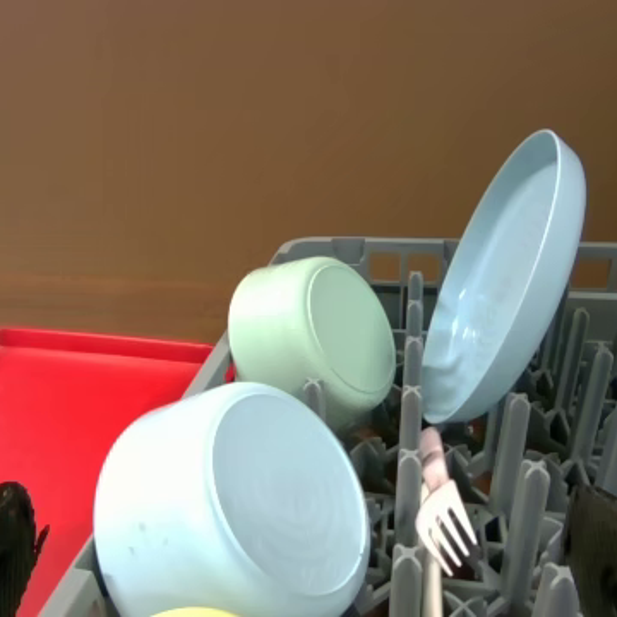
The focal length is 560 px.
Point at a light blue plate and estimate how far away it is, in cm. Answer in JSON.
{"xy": [508, 273], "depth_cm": 37.9}
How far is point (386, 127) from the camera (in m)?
0.562
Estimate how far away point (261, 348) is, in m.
0.314
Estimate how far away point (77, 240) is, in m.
0.688
